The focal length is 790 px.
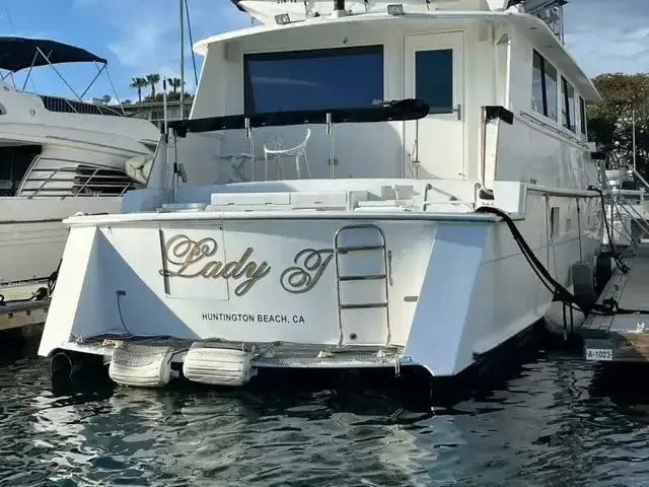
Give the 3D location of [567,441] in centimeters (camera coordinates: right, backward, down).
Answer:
(157, -509, 128)

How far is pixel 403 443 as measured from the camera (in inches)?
197

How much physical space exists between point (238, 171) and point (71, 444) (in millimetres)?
3852

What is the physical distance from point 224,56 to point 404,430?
16.3ft

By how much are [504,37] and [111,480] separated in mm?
5549

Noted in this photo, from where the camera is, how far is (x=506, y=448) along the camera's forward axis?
494 cm

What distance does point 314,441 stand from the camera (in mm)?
5090

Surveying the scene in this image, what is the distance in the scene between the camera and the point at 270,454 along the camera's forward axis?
192 inches

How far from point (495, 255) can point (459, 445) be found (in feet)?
5.88

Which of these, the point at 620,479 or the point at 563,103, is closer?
the point at 620,479

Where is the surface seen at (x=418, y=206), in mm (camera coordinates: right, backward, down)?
(793, -6656, -313)

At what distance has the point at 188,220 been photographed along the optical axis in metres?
6.26

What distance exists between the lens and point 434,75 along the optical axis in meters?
7.98

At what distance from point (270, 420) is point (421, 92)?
394 centimetres

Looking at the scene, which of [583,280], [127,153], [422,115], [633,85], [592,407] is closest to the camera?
[592,407]

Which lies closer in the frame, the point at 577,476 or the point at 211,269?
the point at 577,476

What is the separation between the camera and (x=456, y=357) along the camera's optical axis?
555 cm

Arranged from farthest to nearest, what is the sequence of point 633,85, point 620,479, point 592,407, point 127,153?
point 633,85, point 127,153, point 592,407, point 620,479

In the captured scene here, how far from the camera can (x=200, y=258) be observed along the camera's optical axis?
20.9ft

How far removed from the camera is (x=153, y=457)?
489cm

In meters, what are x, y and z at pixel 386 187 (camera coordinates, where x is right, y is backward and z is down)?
(0.55, -6.99, -0.50)

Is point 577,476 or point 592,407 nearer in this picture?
point 577,476

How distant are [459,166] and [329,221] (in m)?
2.38
